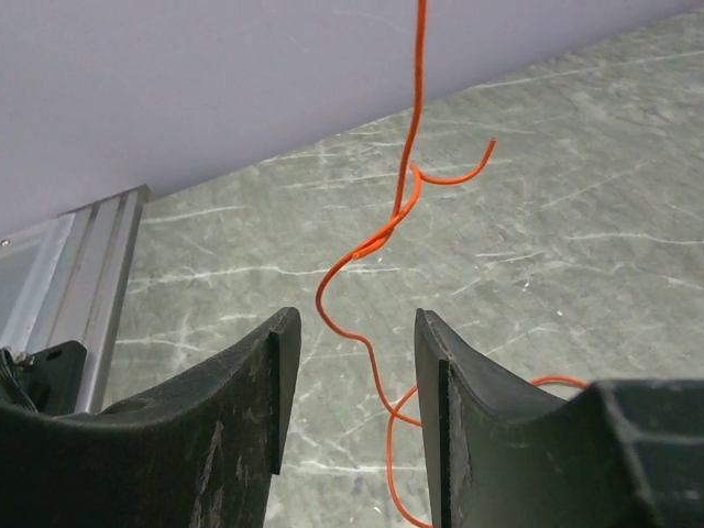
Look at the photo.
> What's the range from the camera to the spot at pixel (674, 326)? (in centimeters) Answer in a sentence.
Along the camera's viewing axis, the spot at pixel (674, 326) is 22.9 cm out.
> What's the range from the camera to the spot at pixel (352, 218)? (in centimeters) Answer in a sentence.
Along the camera's viewing axis, the spot at pixel (352, 218) is 36.2 cm out.
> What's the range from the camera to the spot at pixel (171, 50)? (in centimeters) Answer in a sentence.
Along the camera's viewing axis, the spot at pixel (171, 50) is 40.7 cm out.
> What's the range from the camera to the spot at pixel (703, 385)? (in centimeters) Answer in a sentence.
Along the camera's viewing axis, the spot at pixel (703, 385) is 3.3 cm out.
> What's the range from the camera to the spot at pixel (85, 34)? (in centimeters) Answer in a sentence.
Along the camera's viewing axis, the spot at pixel (85, 34) is 38.8 cm out.
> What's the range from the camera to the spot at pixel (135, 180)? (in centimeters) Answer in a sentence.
Along the camera's viewing axis, the spot at pixel (135, 180) is 47.9 cm out.
